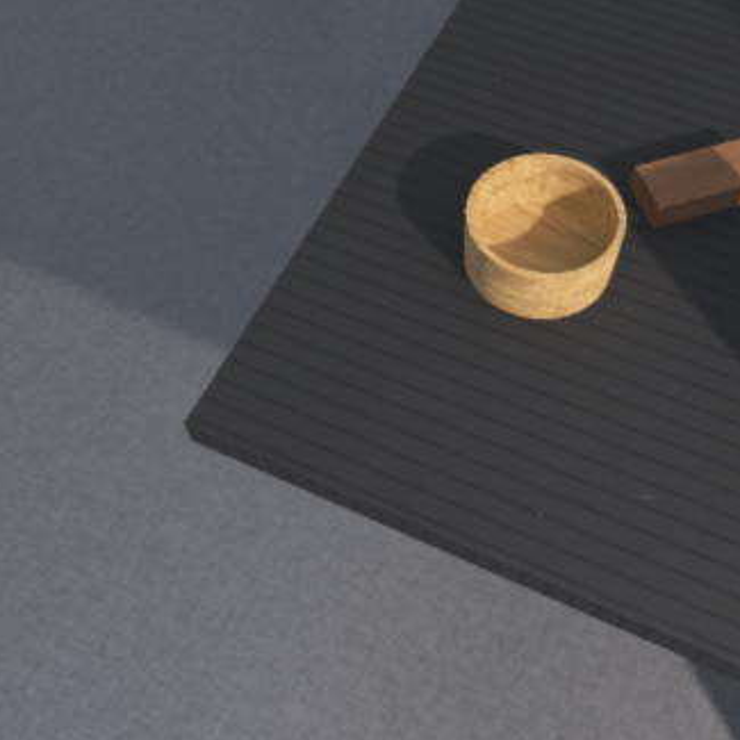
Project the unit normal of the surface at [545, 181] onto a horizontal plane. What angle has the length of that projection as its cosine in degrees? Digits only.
1
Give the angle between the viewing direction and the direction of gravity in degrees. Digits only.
31
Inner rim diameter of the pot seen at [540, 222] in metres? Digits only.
0.098
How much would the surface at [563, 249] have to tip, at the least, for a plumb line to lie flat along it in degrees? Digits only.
90
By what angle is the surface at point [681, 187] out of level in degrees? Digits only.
1
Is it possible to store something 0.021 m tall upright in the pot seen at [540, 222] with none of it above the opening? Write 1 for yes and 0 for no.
1
